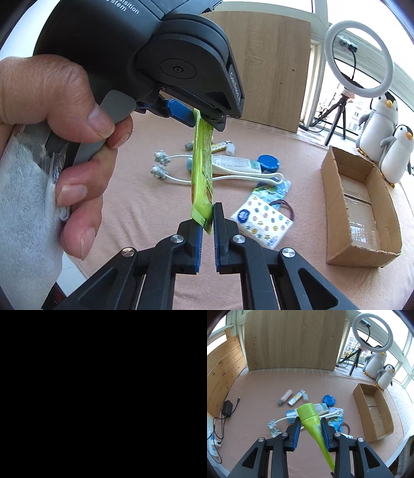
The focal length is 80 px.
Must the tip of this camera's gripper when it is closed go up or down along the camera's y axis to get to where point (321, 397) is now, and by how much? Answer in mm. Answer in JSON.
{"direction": "up", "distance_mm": 38}

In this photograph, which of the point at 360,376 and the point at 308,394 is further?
the point at 360,376

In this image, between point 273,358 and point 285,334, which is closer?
point 285,334

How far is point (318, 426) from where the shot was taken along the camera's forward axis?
0.103 m

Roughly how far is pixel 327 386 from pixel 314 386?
6.4 cm

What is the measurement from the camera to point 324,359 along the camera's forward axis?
1.329 feet

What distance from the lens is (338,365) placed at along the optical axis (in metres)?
0.504

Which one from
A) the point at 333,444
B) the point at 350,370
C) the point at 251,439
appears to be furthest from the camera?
the point at 350,370

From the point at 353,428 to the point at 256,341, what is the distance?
0.628 metres

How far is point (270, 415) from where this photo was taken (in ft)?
0.820

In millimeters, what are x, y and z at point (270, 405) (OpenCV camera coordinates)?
(-151, 28, 273)

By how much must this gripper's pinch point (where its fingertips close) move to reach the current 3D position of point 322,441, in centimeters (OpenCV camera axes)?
(1.5, 2.1, -4.0)

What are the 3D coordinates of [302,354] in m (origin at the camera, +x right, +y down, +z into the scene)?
(-0.044, -0.232, 0.377)

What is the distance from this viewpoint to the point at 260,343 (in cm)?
28.9

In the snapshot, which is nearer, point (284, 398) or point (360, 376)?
point (284, 398)

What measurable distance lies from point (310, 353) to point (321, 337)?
10.9 centimetres

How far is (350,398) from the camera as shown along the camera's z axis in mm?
339

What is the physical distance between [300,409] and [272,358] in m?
0.401

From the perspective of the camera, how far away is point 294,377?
37.6cm

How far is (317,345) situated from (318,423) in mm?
390

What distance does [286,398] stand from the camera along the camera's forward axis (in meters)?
0.285

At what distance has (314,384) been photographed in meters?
0.362

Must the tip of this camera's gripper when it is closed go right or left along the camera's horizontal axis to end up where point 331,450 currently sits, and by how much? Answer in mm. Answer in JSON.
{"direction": "right", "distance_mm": 21}

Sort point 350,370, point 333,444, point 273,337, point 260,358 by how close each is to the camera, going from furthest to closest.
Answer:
point 350,370
point 260,358
point 273,337
point 333,444

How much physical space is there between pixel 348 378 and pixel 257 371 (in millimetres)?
552

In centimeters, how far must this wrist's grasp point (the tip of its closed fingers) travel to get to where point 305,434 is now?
12.9

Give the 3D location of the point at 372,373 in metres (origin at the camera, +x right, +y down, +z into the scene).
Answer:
(0.492, -0.191, 0.469)
